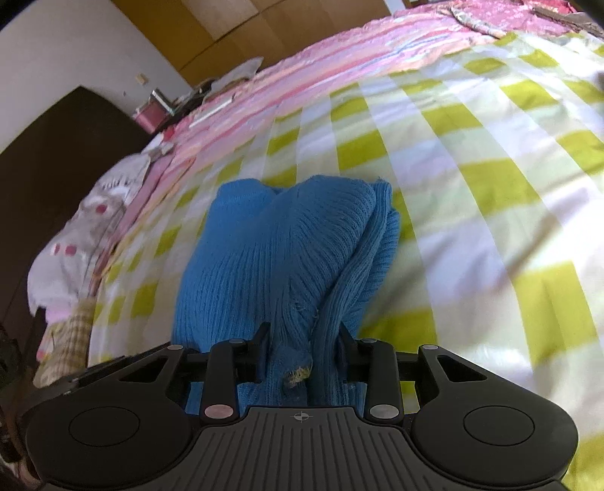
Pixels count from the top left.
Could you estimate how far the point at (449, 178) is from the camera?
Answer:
Estimated at 213 mm.
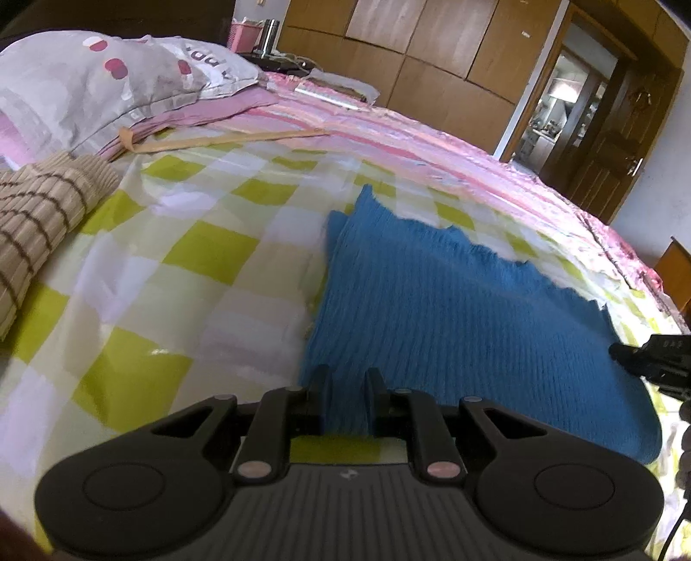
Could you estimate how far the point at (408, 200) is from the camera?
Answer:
Estimated at 405 mm.
